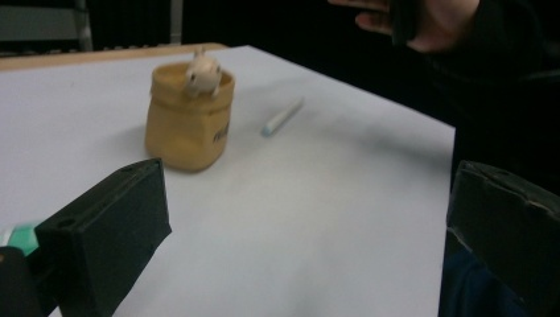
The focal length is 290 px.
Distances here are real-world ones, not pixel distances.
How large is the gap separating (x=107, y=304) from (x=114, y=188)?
26mm

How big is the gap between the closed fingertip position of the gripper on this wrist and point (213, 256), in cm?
11.5

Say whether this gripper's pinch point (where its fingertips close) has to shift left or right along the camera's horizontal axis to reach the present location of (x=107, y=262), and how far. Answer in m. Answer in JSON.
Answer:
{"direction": "left", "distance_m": 0.048}

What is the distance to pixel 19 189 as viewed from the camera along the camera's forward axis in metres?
0.204

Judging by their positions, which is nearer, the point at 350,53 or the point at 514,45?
the point at 514,45

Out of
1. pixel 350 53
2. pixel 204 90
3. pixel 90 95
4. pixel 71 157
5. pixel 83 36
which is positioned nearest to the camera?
pixel 204 90

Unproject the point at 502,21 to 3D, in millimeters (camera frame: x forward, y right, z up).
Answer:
(283, 222, 137)

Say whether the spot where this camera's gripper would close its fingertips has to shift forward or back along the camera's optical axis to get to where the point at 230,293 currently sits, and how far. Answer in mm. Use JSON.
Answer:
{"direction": "forward", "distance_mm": 63}

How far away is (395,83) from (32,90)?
3.554 feet

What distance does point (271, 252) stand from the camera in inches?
8.24

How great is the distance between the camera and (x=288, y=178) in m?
0.291

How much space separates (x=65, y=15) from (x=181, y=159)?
173.8 centimetres

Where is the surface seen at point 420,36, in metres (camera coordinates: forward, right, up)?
(0.320, 0.158, 0.138)

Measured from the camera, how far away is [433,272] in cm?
23.0

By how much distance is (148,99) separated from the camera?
36.3cm

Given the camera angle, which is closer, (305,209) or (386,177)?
(305,209)

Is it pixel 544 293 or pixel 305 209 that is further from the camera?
pixel 305 209

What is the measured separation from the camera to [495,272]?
0.236 ft

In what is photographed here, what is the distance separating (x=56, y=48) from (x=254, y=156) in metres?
2.188

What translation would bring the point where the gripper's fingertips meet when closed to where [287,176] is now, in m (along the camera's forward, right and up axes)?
(0.180, -0.002, -0.010)

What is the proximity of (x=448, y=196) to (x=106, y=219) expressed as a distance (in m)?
0.365

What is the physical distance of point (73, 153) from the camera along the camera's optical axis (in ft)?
0.812

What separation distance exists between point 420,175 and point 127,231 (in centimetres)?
36.5

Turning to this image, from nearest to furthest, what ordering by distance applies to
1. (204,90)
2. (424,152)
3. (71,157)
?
(204,90), (71,157), (424,152)

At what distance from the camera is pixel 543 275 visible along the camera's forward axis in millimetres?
61

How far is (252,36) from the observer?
1407 mm

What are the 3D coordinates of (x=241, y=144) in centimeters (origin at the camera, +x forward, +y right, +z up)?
(32.5, -4.4, 1.6)
